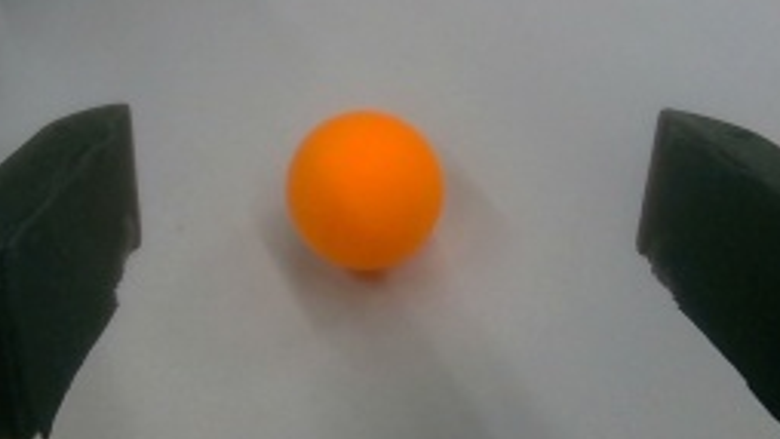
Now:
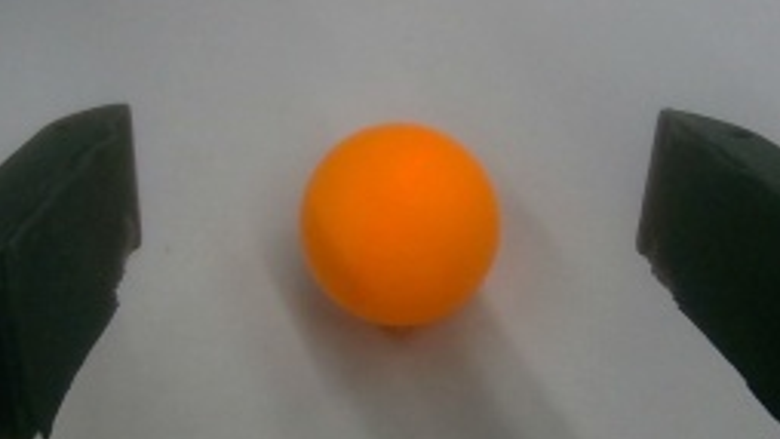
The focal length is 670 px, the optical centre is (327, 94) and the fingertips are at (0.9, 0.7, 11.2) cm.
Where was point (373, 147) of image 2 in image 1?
[343, 129]
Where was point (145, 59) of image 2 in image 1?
[151, 76]
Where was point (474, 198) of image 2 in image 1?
[424, 170]
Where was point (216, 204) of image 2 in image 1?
[214, 191]
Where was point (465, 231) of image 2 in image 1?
[417, 197]
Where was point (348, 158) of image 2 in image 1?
[323, 139]
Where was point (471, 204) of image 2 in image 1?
[422, 175]
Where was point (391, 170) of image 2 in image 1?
[358, 148]
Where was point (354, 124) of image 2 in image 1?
[328, 113]
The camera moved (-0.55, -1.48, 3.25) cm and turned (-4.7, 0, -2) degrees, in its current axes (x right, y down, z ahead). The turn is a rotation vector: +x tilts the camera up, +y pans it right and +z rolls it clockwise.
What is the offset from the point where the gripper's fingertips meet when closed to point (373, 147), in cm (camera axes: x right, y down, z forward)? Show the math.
Match in image 1: (343, 129)
Lens distortion: small
Without the rotation = (343, 129) rotated by (4.7, 0, 2) degrees = (343, 75)
Parallax in y = 75 - 147 = -72 px
Pixels from centre = 75 - 94 = -19 px
Depth = (focal length * move down - pixels from centre * move ahead) / parallax = (670 * (-1.48) - (-19) * 3.25) / (-72) = (-991.6 - (-61.75)) / (-72) = -929.85 / (-72) = 12.9 cm
Right of the camera = (x - centre x) * depth / focal length = (373 - 327) * 12.9 / 670 = 0.9 cm
Down from the camera = (y - centre y) * depth / focal length = (147 - 94) * 12.9 / 670 = 1.0 cm
Offset = (right, down, depth) - fingertips = (0.9, 1.0, 12.9) - (0.9, 0.7, 11.2) = (0.0, 0.3, 1.7) cm
Would the fingertips close on that exact spot? maybe
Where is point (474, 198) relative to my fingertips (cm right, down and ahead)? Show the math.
Match in image 1: (424, 170)
Lens distortion: small
Without the rotation = (424, 170) rotated by (4.7, 0, 2) degrees = (422, 118)
Parallax in y = 118 - 198 = -80 px
Pixels from centre = 118 - 94 = 24 px
Depth = (focal length * move down - pixels from centre * move ahead) / parallax = (670 * (-1.48) - 24 * 3.25) / (-80) = (-991.6 - 78) / (-80) = -1069.6 / (-80) = 13.4 cm
Right of the camera = (x - centre x) * depth / focal length = (474 - 327) * 13.4 / 670 = 2.9 cm
Down from the camera = (y - centre y) * depth / focal length = (198 - 94) * 13.4 / 670 = 2.1 cm
Offset = (right, down, depth) - fingertips = (2.9, 2.1, 13.4) - (0.9, 0.7, 11.2) = (2.0, 1.4, 2.2) cm
Would the fingertips close on that exact spot? no
